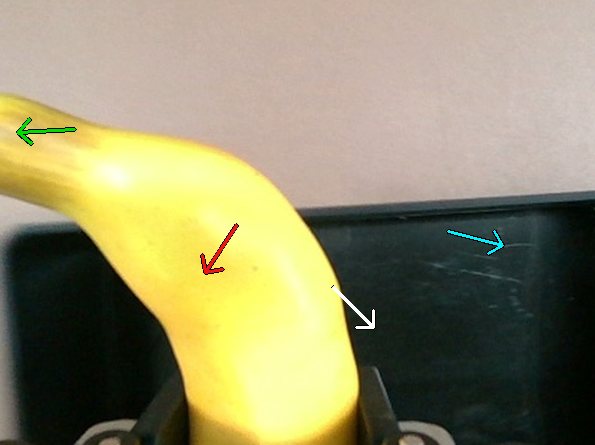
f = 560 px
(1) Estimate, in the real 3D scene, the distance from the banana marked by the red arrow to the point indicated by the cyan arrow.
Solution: 257mm
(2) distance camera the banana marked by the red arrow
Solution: 113mm
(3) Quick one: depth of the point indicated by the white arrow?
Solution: 332mm
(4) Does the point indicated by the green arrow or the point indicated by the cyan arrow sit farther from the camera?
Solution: the point indicated by the cyan arrow
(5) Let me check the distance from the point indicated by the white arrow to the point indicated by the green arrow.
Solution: 259mm
